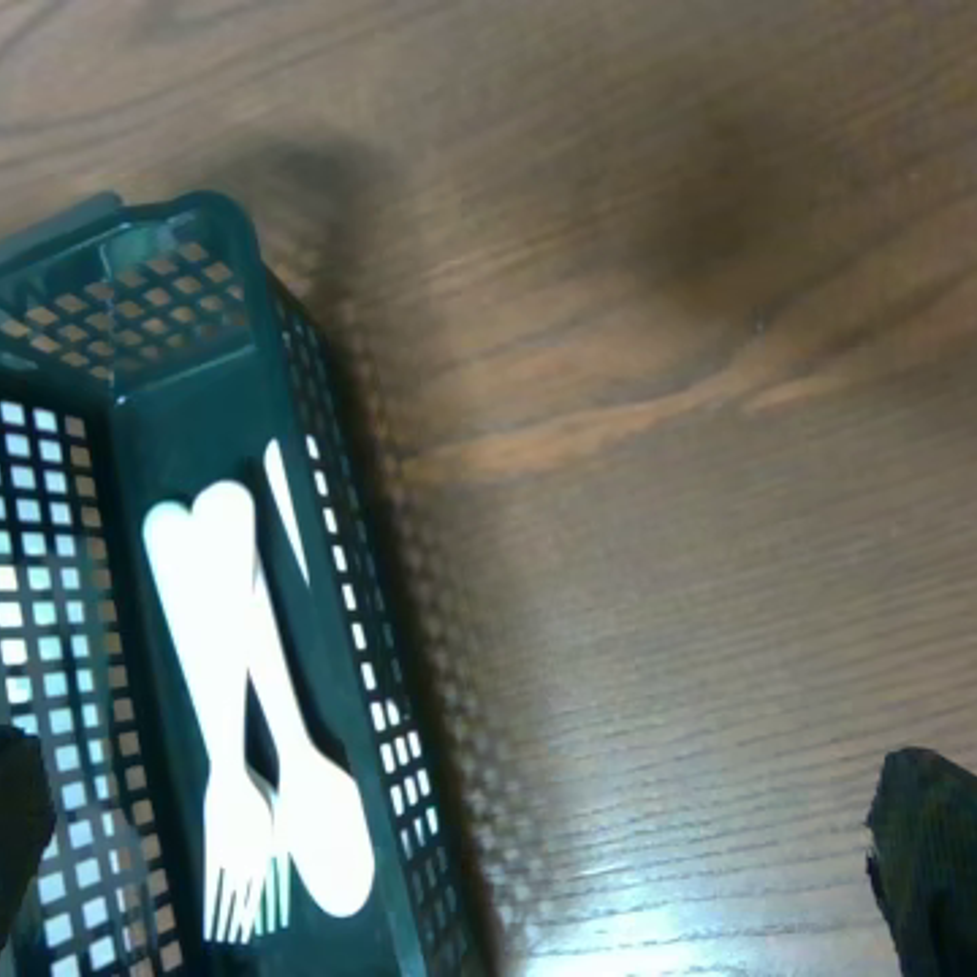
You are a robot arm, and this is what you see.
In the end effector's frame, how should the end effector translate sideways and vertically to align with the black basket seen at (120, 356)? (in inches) Left: 5.0in / down: 0.9in.
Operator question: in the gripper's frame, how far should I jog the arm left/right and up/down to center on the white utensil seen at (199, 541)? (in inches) Left: 3.8in / down: 3.3in.
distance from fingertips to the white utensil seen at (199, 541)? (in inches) Roughly 9.8in.
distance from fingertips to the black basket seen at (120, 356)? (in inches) Roughly 11.0in.
